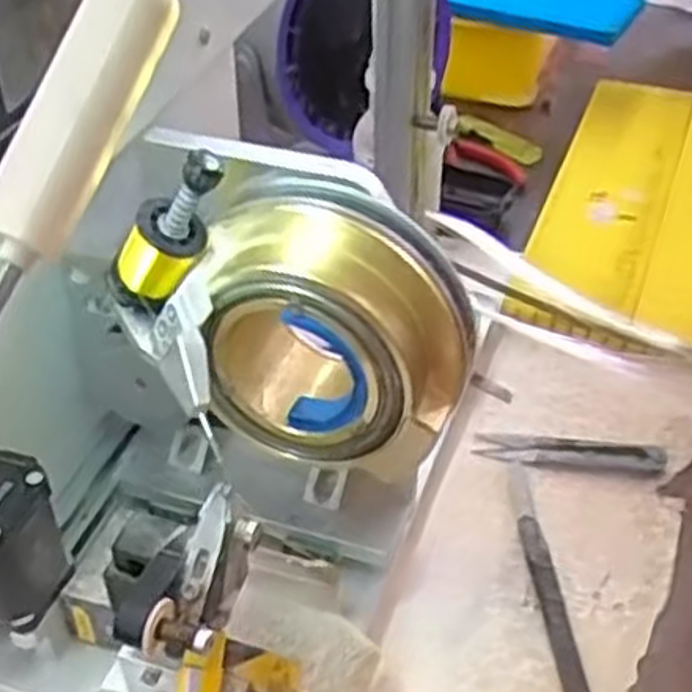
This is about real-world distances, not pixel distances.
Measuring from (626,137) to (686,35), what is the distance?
24.2 centimetres

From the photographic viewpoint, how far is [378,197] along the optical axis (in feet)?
1.270

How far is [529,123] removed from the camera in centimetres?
88.0

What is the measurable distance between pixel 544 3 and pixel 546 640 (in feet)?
1.897

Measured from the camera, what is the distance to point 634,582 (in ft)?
1.630

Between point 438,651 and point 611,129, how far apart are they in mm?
499

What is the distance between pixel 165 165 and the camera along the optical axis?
41.4cm

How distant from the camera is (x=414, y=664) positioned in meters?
0.459

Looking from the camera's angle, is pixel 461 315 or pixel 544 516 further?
pixel 544 516

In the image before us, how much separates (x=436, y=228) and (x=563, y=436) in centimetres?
15.6

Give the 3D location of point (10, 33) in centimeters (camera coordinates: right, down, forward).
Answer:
(-10.8, -9.9, 33.7)

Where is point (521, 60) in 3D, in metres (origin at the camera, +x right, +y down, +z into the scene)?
(0.141, -0.227, 0.846)

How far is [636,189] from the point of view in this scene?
757mm

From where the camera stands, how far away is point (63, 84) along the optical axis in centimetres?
26.9

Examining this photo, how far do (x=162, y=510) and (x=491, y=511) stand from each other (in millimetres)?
174

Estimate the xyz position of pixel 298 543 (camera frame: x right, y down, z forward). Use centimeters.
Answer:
(-2.3, 9.5, 47.6)

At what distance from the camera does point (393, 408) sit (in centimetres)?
38.6

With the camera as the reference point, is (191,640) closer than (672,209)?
Yes

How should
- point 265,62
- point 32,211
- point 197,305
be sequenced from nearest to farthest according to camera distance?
point 32,211, point 197,305, point 265,62

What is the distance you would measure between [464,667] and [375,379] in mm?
166

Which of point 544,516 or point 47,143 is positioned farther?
point 544,516

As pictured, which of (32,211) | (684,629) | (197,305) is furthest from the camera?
(684,629)

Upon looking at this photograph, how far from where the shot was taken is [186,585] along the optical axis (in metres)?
0.340
